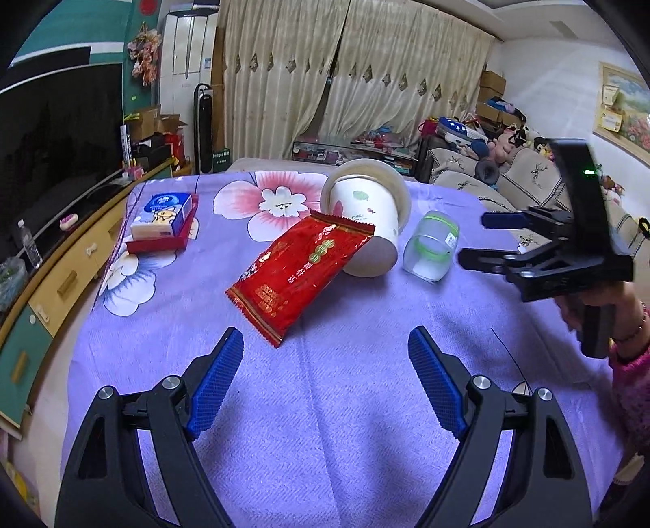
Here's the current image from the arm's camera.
### Before I go further, how long is the red snack wrapper seen at (303, 261)?
About 4.1 inches

### How much is the distance from the red snack wrapper seen at (303, 261) to the red tray seen at (170, 243)?
About 5.4 inches

### How far does the red tray seen at (170, 243) lie from the point of view of this shot?
About 8.3 inches

### What's the depth of the red snack wrapper seen at (303, 261) in this frame?
About 7.3 inches

